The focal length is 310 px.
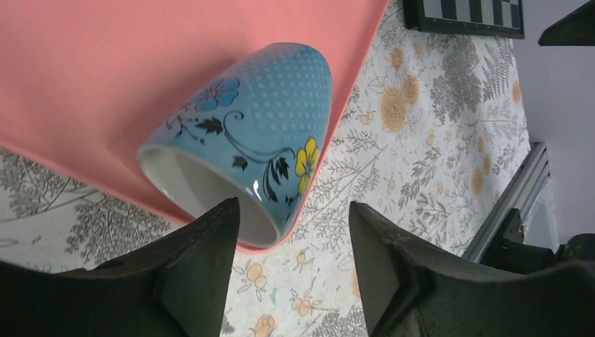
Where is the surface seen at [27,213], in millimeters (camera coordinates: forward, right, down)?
(149, -130, 22)

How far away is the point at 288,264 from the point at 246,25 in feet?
0.59

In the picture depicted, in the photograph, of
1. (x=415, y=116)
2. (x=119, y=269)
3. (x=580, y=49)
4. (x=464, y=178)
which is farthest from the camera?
(x=580, y=49)

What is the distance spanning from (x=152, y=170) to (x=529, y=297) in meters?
0.16

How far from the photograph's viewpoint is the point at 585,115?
22.60 inches

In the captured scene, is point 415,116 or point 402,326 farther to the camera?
point 415,116

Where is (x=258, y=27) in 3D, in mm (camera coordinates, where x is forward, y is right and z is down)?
(224, -28, -101)

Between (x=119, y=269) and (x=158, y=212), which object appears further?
(x=158, y=212)

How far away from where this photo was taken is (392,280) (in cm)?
8.3

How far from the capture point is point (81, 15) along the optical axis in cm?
16.0

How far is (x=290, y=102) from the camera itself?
0.15 meters

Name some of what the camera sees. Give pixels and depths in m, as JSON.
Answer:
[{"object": "light blue cup", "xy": [254, 123], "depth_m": 0.135}]

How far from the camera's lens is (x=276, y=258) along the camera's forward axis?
0.24 meters

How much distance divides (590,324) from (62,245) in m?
0.20

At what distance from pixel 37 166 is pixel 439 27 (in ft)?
1.24

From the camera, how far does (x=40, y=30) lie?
150 mm

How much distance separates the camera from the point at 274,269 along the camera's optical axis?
237mm

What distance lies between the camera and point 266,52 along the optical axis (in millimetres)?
169
